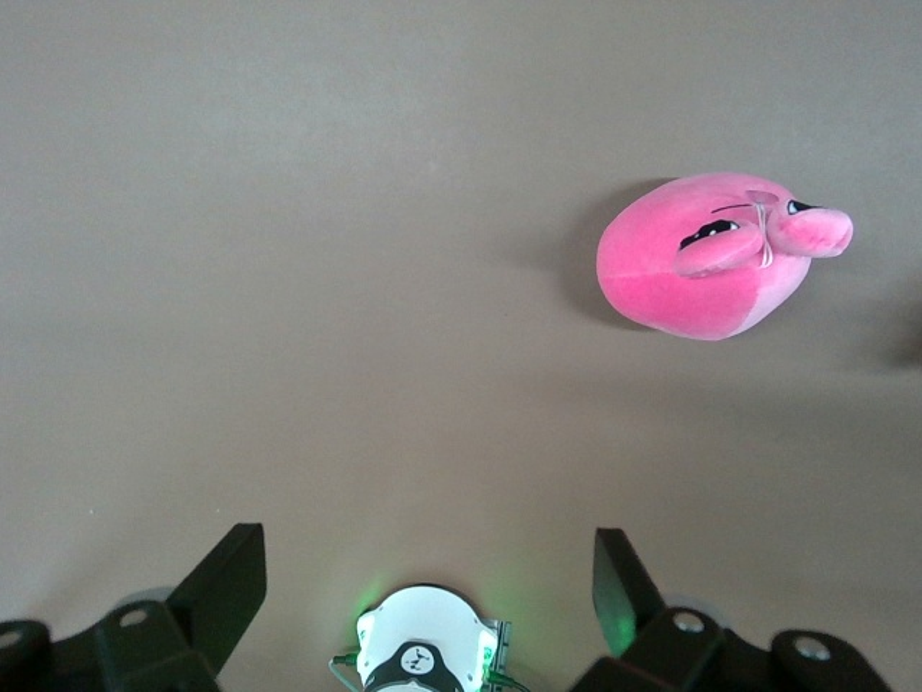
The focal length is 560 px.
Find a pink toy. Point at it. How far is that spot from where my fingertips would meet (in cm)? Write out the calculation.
Where the fingertips would meet: at (430, 563), depth: about 16.4 cm
Pink toy: at (712, 248), depth: about 38.8 cm
Ahead = object depth - fingertip depth = 38.8 - 16.4 = 22.4 cm
Right of the fingertips: about 18.3 cm
Down from the fingertips: about -13.4 cm
Straight-line distance = sqrt(ahead^2 + right^2 + down^2) = sqrt(22.4^2 + 18.3^2 + (-13.4)^2) = 31.9 cm
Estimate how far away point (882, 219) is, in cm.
53.0
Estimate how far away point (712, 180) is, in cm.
45.5
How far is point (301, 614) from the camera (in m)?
0.73
